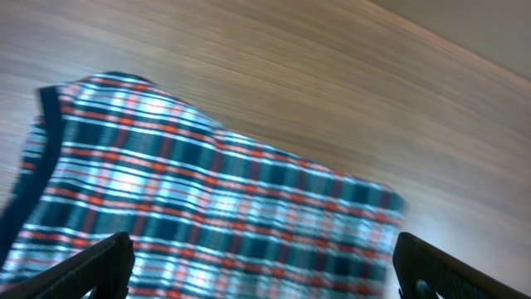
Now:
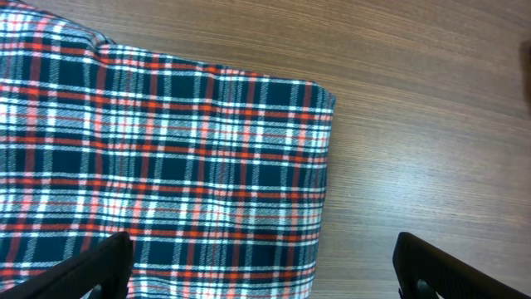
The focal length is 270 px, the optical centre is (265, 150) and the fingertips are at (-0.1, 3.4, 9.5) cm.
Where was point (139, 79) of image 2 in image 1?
[244, 165]
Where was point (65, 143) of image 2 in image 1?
[170, 213]
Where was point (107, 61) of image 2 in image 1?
[221, 147]
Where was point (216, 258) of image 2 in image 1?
out of view
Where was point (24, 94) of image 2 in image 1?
[151, 168]
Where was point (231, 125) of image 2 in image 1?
[313, 215]
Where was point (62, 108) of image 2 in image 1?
[177, 182]
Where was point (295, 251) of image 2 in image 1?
out of view
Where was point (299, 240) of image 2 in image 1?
out of view
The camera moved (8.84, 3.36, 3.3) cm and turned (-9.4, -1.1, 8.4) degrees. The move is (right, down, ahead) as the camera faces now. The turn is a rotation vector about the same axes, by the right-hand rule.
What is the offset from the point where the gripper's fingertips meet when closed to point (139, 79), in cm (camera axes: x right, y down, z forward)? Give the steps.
Same point in image 1: (244, 165)
Lens distortion: small
Without the rotation = (244, 165) rotated by (9.4, 1.1, -8.4) degrees = (248, 123)
Shift in x = 248 - 139 = 109 px
Pixels from centre = 248 - 265 = -17 px
Depth = (focal length × move right - pixels from centre × move ahead) / shift = (270 × 8.84 - (-17) × 3.3) / 109 = (2386.8 - (-56.1)) / 109 = 2442.9 / 109 = 22.4 cm
Right of the camera = (x - centre x) × depth / focal length = (139 - 265) × 22.4 / 270 = -10.5 cm
Down from the camera = (y - centre y) × depth / focal length = (79 - 150) × 22.4 / 270 = -5.9 cm
Offset = (right, down, depth) - fingertips = (-10.5, -5.9, 22.4) - (-0.1, 3.4, 9.5) = (-10.4, -9.3, 12.9) cm
Would the fingertips close on that exact spot? no
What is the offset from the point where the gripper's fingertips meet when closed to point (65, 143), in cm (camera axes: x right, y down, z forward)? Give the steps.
Same point in image 1: (170, 213)
Lens distortion: small
Without the rotation = (170, 213) rotated by (9.4, 1.1, -8.4) degrees = (185, 180)
Shift in x = 185 - 65 = 120 px
Pixels from centre = 185 - 265 = -80 px
Depth = (focal length × move right - pixels from centre × move ahead) / shift = (270 × 8.84 - (-80) × 3.3) / 120 = (2386.8 - (-264)) / 120 = 2650.8 / 120 = 22.1 cm
Right of the camera ≈ -16.7 cm
Down from the camera ≈ -0.6 cm
Offset = (right, down, depth) - fingertips = (-16.7, -0.6, 22.1) - (-0.1, 3.4, 9.5) = (-16.6, -4.0, 12.6) cm
Would the fingertips close on that exact spot? no
